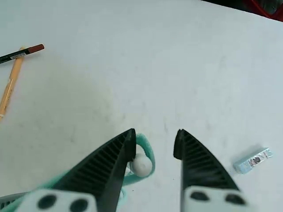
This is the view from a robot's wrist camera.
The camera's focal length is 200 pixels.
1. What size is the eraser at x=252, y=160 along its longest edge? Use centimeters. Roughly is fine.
7 centimeters
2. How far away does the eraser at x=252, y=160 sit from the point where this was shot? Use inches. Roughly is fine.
13 inches
